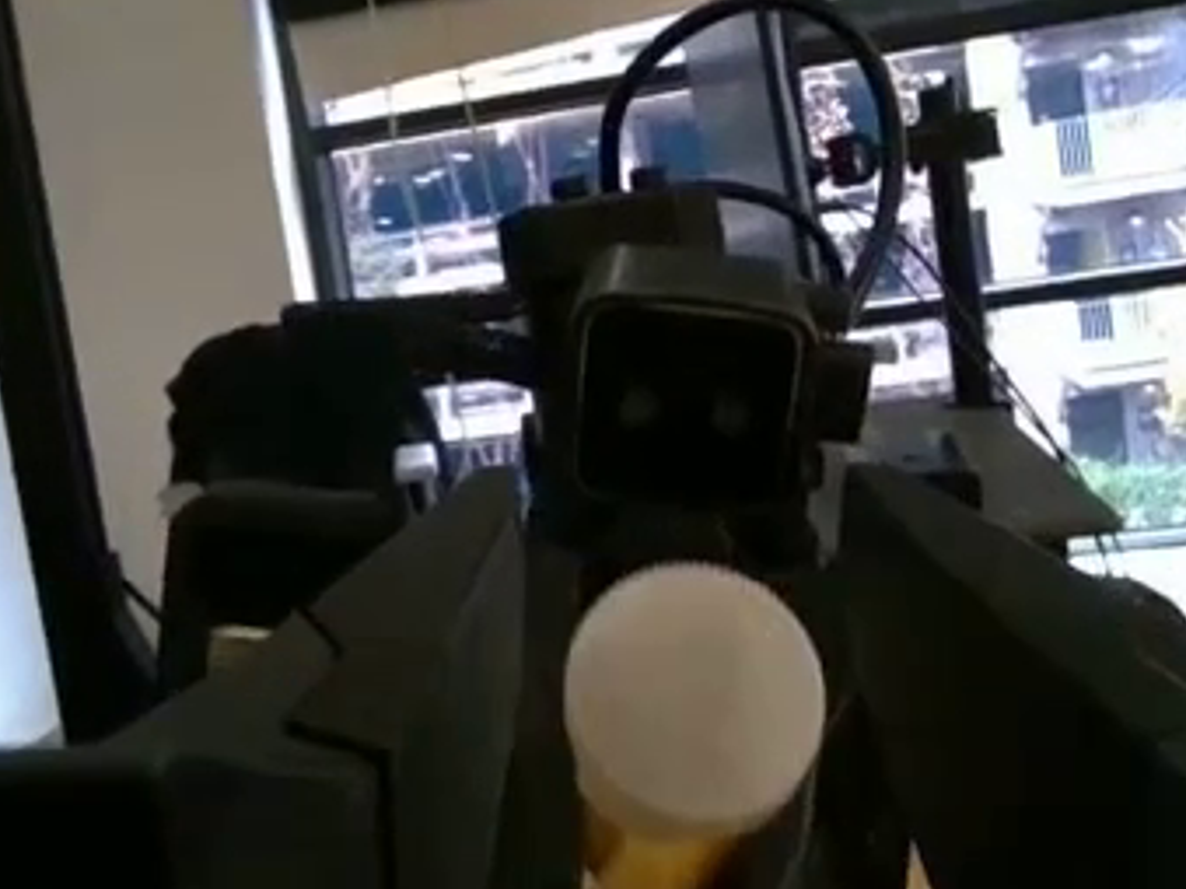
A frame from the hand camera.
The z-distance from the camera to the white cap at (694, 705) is 11 cm.
